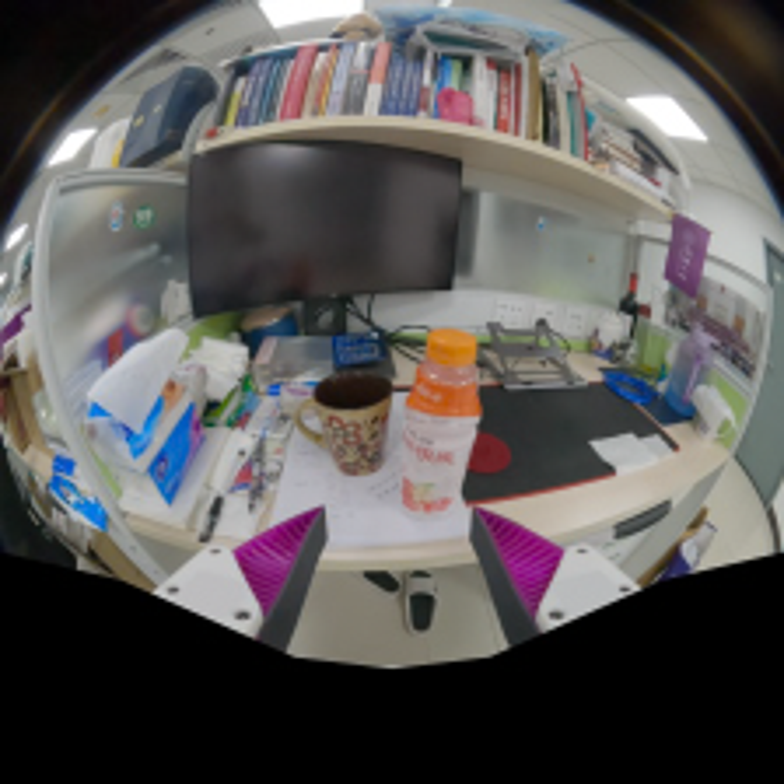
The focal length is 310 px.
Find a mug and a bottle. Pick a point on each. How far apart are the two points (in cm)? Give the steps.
Mug: pixel (351, 418), depth ≈ 30.3 cm
Bottle: pixel (442, 407), depth ≈ 22.6 cm
Offset in the image plane ≈ 8.0 cm
Depth offset = 30.3 − 22.6 = 7.7 cm
Total distance = √(offset in the image plane² + depth offset²) = √(8.0² + 7.7²) = 11.1 cm
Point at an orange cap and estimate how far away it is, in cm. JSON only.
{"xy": [446, 348], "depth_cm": 21.8}
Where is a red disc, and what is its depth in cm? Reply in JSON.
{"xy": [491, 456], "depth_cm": 41.1}
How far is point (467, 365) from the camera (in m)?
0.223
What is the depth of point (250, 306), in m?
0.509
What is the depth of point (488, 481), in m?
0.369
